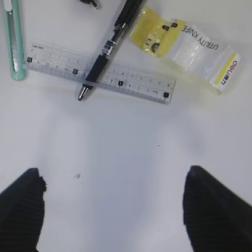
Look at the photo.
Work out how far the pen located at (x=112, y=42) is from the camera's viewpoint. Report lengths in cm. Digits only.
31.0
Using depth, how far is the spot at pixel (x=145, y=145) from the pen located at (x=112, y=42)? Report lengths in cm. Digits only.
11.6
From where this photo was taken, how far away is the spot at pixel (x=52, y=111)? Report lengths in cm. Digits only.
32.2
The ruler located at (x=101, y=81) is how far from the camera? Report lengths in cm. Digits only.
31.3
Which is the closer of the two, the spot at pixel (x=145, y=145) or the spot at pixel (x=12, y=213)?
spot at pixel (x=12, y=213)
